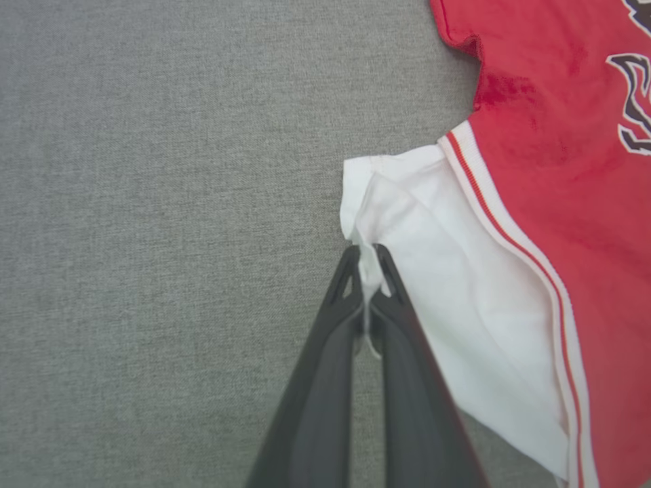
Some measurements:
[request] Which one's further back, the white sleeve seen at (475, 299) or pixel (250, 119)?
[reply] pixel (250, 119)
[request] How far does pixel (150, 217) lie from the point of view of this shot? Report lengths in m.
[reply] about 0.151 meters
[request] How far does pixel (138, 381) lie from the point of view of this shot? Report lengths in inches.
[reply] about 5.5 inches
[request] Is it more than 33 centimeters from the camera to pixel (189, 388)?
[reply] nope
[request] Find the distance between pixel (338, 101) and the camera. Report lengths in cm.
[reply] about 16.1 centimeters
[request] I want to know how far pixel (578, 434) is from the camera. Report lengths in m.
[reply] about 0.123 meters
